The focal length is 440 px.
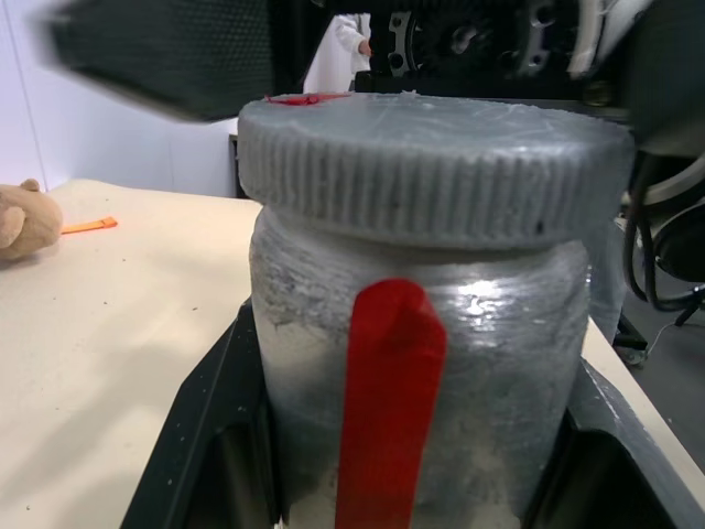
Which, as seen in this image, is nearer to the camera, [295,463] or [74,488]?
[295,463]

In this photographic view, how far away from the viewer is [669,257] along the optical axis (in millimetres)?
246

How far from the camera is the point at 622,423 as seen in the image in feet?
0.197

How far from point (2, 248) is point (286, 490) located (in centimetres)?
48.5

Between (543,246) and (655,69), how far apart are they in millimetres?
41

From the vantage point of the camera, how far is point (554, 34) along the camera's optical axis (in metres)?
0.104

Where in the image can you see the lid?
[434, 165]

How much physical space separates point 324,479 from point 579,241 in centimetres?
5.0

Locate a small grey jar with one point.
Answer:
(441, 364)

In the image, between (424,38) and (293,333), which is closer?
(293,333)

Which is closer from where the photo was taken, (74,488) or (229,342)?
(229,342)

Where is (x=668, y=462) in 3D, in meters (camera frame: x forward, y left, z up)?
(0.058, -0.043, -0.027)

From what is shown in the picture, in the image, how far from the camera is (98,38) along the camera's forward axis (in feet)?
0.220

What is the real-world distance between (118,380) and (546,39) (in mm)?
330

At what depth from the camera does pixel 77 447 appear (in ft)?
0.841

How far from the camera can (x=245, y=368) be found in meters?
0.065

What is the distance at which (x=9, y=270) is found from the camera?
0.442m

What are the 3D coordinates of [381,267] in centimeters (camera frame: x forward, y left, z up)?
(5.6, -0.4, 0.0)

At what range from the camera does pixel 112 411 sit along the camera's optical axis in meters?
0.284
